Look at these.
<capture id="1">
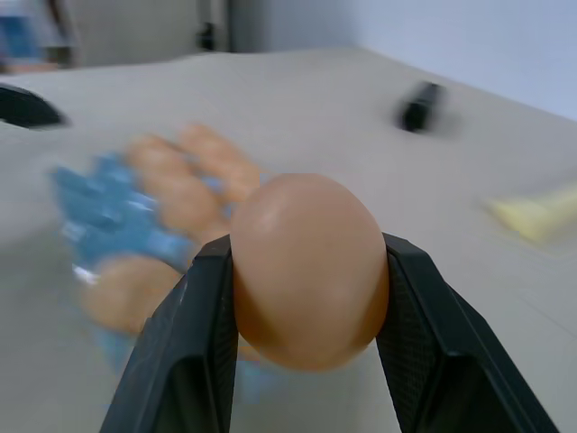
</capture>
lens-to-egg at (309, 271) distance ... 7.2 cm.
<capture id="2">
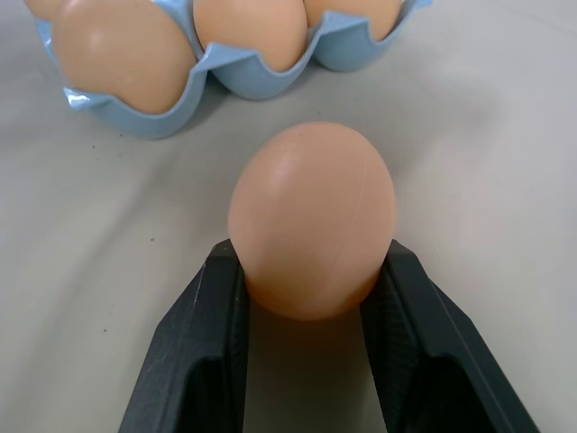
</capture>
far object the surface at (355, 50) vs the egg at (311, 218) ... The surface at (355, 50).
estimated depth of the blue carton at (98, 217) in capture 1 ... 23.3 cm.
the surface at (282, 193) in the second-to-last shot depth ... 8.2 cm.
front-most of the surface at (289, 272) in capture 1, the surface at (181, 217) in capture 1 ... The surface at (289, 272) in capture 1.
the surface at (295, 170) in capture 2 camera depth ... 7.1 cm.
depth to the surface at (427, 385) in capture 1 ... 6.1 cm.
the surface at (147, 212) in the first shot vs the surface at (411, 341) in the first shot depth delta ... 16.9 cm.
